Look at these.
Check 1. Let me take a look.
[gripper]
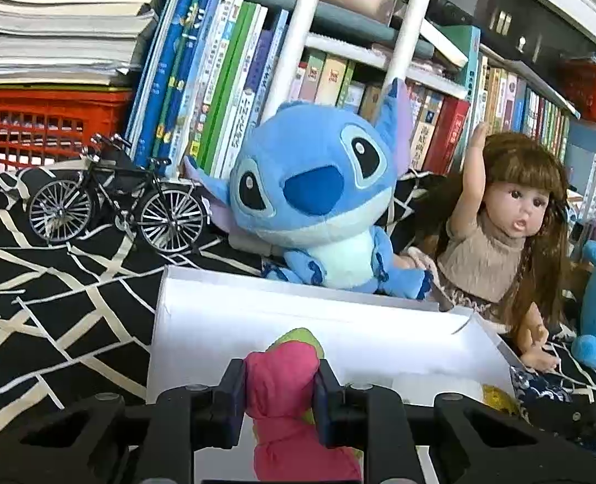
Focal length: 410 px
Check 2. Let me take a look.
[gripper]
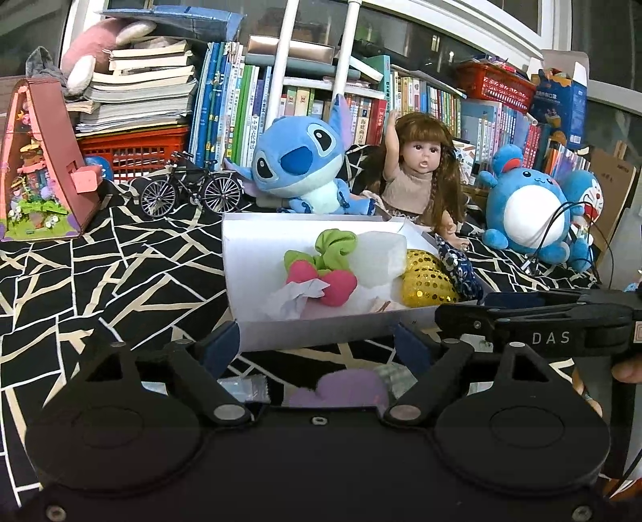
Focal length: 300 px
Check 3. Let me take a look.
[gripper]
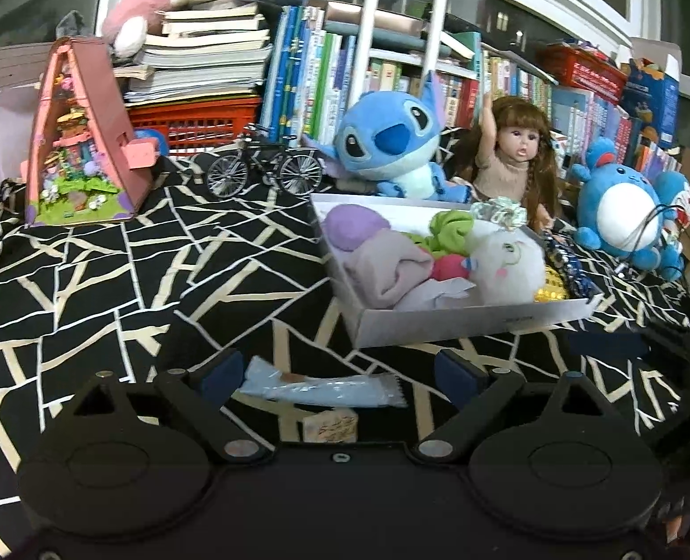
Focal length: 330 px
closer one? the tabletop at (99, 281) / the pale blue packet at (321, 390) The pale blue packet.
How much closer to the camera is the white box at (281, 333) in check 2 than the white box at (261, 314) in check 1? 8.8 cm.
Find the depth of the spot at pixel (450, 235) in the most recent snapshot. 31.0 cm.
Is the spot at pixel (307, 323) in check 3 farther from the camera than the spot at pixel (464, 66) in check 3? No.
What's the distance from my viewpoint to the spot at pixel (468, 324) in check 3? 25.0 cm.
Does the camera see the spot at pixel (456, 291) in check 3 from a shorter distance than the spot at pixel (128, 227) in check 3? Yes.
